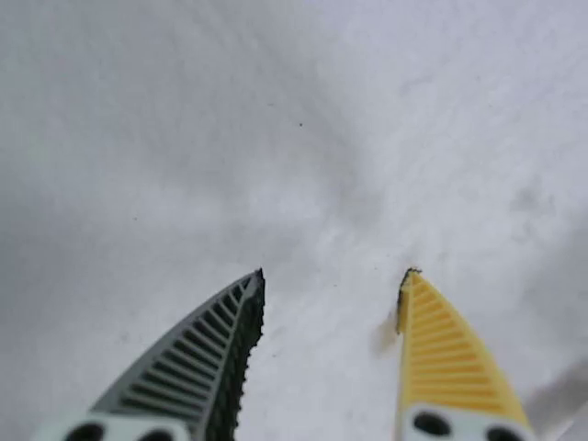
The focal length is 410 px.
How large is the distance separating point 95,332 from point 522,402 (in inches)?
6.77

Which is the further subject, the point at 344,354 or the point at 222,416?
the point at 344,354

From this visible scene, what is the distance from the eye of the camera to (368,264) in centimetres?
15.5

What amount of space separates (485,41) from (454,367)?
0.113 m

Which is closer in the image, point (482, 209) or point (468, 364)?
point (468, 364)

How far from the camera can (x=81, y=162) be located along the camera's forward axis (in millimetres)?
139

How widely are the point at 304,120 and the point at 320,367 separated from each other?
9.3cm

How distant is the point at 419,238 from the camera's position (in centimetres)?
15.5

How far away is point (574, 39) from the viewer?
5.81 inches

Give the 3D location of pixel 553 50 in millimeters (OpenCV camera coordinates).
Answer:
(92, -61, 147)

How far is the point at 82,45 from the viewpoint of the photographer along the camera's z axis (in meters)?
0.133

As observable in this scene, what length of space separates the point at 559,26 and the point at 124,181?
0.531 ft

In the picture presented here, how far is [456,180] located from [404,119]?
3.0cm

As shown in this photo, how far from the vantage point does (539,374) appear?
6.72 inches

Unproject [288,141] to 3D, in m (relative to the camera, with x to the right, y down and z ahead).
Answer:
(-0.002, -0.028, 0.144)

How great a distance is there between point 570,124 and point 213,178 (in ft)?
0.431

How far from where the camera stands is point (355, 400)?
0.540 ft

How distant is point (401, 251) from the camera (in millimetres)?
155

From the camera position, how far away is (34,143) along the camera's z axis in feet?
0.451

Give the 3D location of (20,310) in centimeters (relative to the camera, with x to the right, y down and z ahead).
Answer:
(-9.7, 3.1, 14.7)
